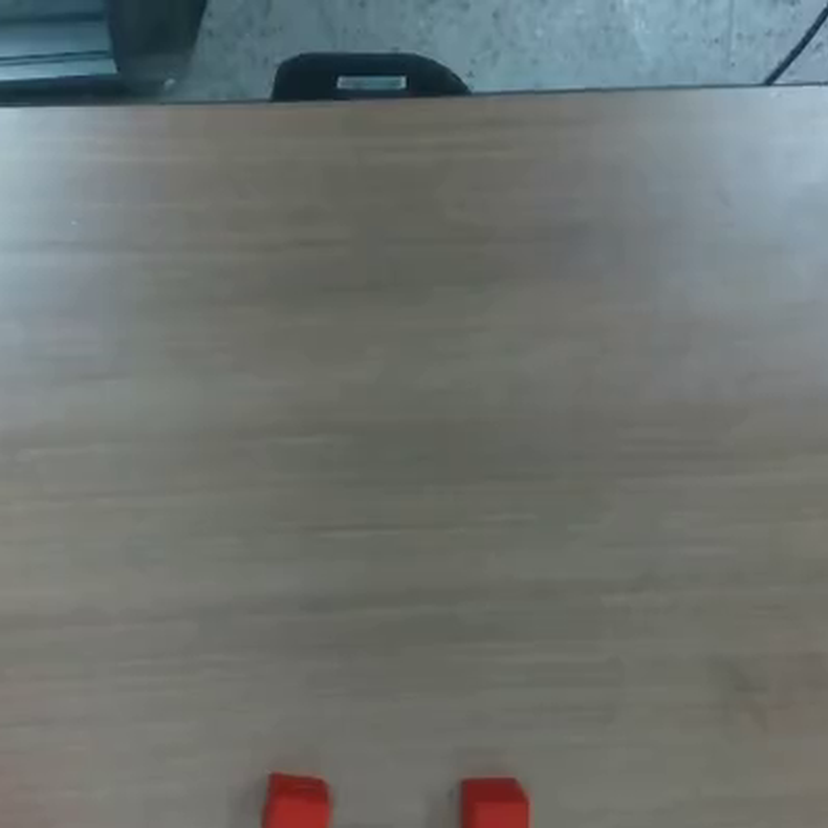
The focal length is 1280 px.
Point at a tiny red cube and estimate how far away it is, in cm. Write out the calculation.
Position in the image: (296, 812)
Opposite edges: (264, 809), (330, 818)
Span in the image = sqrt((330 - 264)^2 + (818 - 809)^2) = 67 px
Actual span: about 3.0 cm
Depth = focal length * actual span / span in the image = 1280 * 3.0 / 67 = 57.3 cm
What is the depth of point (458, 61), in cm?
149.4
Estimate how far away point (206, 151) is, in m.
0.528
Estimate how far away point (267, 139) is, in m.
0.530
